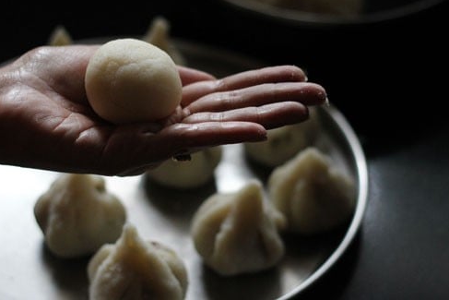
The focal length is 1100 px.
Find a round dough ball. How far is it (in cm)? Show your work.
Pixel: (132, 81)
Edge pixels: (86, 72), (181, 92)
Size in the image = √((181 - 86)² + (92 - 72)²) = 97 px
Physical size ≈ 4.7 cm
Distance from the camera = focal length × physical size / size in the image = 1100 × 4.7 / 97 = 53.3 cm
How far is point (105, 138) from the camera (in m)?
0.521
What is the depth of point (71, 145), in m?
0.516
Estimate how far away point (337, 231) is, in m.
0.609
